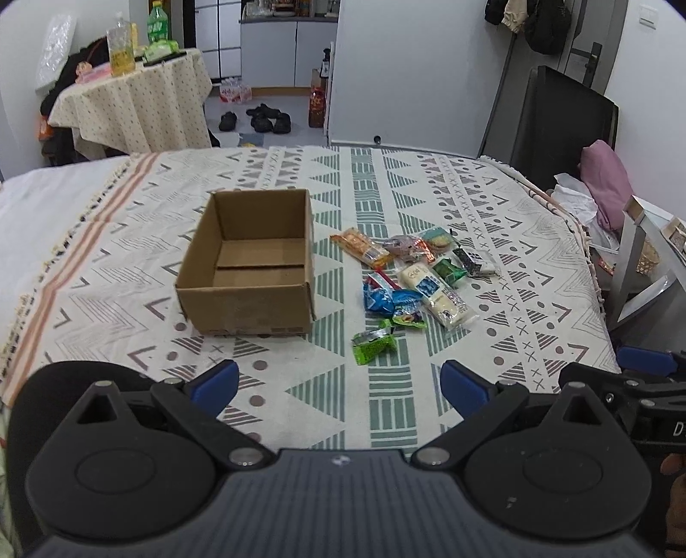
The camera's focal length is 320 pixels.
Q1. How far from the camera would you say point (x=561, y=297) is (cm)? No need to be exact. Answer in JSON.
A1. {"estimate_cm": 47}

Q2. Find the distance between point (x=520, y=360) and the camera. Answer in cm. No need to be exact. Answer in JSON.
A2. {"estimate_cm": 39}

Q3. which one closer to camera, point (x=169, y=456) or point (x=263, y=25)? Answer in JSON.
A3. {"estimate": "point (x=169, y=456)"}

Q4. What's the straight distance from point (x=520, y=360) over to point (x=169, y=456) (cm)? No need to be exact. Answer in JSON.
A4. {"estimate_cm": 45}

Q5. What's the camera depth reading for point (x=182, y=130) (cm)? No need to be exact. Answer in JSON.
A5. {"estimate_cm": 85}

Q6. Range to point (x=327, y=230) (cm)? No need to be exact. Answer in JSON.
A6. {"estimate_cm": 55}

Q7. How far into the scene is point (x=235, y=59), counting from the camera (cm)? No need to be exact. Answer in JSON.
A7. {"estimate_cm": 248}

